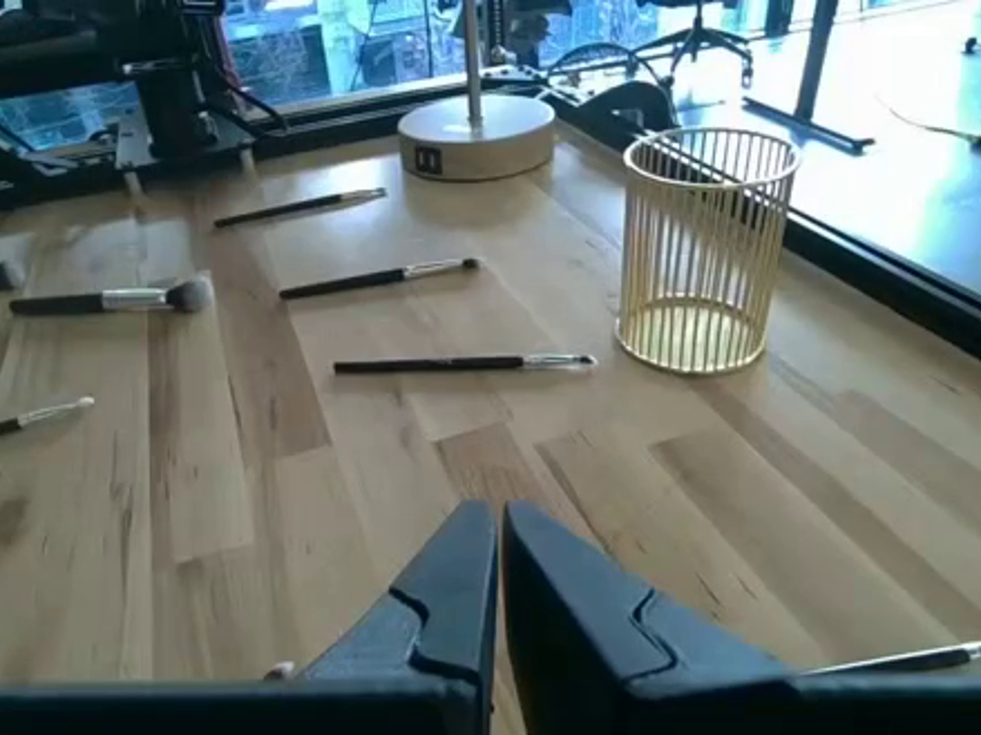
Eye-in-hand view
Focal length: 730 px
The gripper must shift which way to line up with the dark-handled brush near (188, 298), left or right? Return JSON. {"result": "left"}
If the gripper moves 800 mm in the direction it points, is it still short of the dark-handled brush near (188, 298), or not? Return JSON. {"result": false}
